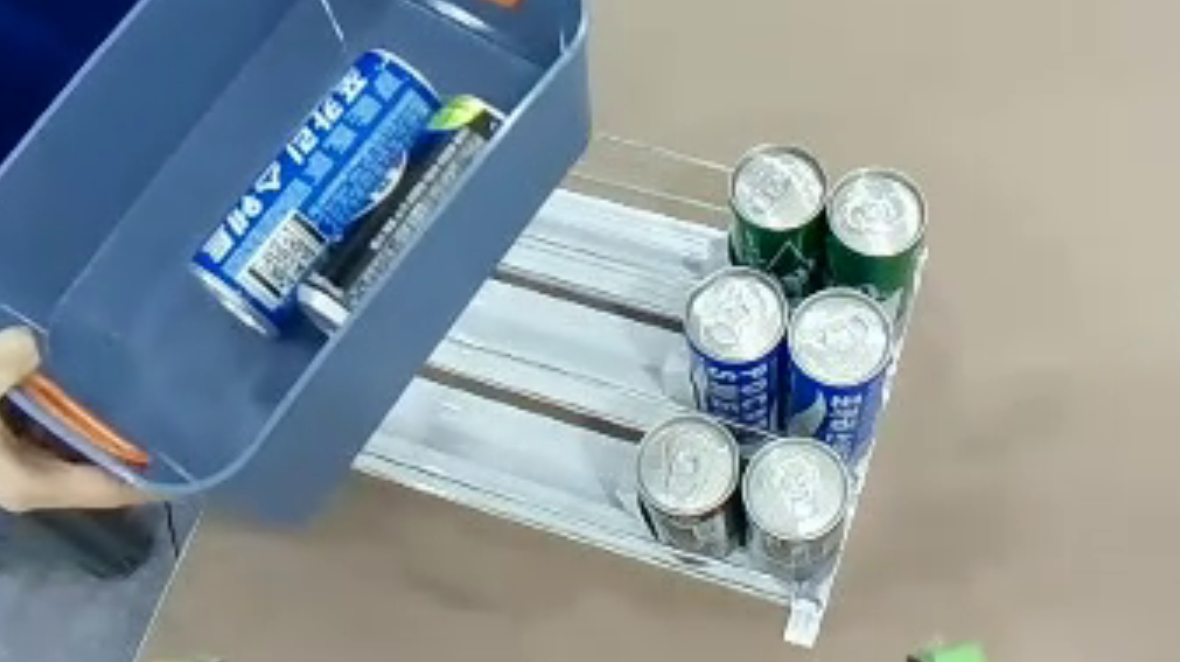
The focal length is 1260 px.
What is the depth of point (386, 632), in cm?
71.6
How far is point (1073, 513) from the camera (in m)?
0.689
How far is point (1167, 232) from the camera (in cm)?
75.3
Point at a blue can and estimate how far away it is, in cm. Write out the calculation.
Pixel: (337, 169)
Endpoints: (227, 308), (410, 69)
Size in pixels = sqrt((410 - 227)^2 + (308 - 69)^2) = 301 px
Real size: about 14.2 cm
Distance from the camera = focal length * real size / size in pixels = 1260 * 14.2 / 301 = 59.4 cm
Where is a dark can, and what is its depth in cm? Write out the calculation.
Pixel: (782, 180)
Endpoints: (733, 222), (821, 222)
Size in pixels = 821 - 733 = 88 px
Real size: about 4.5 cm
Distance from the camera = focal length * real size / size in pixels = 1260 * 4.5 / 88 = 64.4 cm
